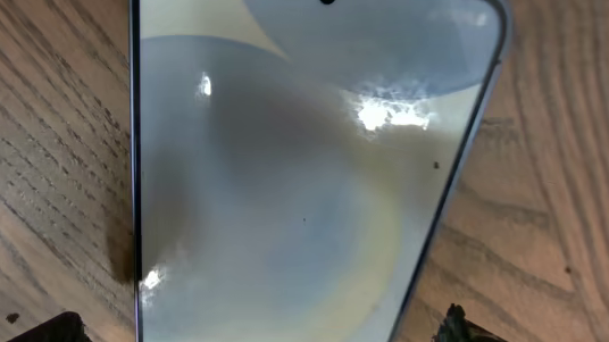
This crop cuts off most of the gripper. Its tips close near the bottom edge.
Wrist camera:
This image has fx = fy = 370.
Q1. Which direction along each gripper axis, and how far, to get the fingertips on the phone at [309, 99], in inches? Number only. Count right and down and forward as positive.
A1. (+0.4, -2.2, +0.7)

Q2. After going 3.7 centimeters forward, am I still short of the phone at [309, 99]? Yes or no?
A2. No.

